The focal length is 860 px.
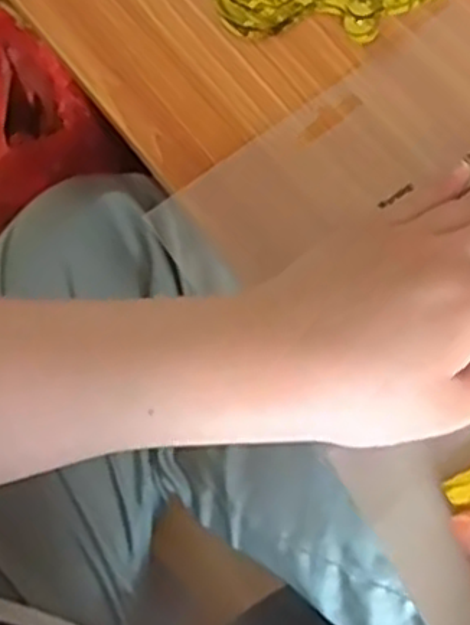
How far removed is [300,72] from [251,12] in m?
0.041

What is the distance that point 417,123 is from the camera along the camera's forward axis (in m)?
0.395

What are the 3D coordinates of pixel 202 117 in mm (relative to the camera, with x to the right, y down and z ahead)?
(-16, -92, 402)

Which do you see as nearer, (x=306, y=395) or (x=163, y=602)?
(x=306, y=395)

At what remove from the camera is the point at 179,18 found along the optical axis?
1.357 ft

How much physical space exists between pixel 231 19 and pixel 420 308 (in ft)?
0.586

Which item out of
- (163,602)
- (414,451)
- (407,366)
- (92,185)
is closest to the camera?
(407,366)

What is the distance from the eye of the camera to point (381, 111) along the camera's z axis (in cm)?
39.7

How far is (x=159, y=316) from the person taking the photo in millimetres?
352

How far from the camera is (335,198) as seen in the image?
0.387 metres

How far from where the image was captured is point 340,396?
335mm

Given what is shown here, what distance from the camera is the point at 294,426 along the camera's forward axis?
33.8cm

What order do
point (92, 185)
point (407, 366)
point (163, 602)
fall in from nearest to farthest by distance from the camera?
point (407, 366) → point (92, 185) → point (163, 602)

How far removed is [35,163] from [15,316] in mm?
277

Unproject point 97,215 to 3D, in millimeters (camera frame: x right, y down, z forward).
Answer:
(-83, -60, 531)

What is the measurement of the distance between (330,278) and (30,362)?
122mm

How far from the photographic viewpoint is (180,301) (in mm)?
354

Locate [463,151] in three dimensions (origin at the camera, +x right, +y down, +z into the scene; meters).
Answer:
(0.107, -0.074, 0.390)

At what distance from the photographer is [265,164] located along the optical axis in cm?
39.4

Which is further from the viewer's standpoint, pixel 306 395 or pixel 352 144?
pixel 352 144

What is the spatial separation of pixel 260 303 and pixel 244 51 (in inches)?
5.37

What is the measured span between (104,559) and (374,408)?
282 millimetres
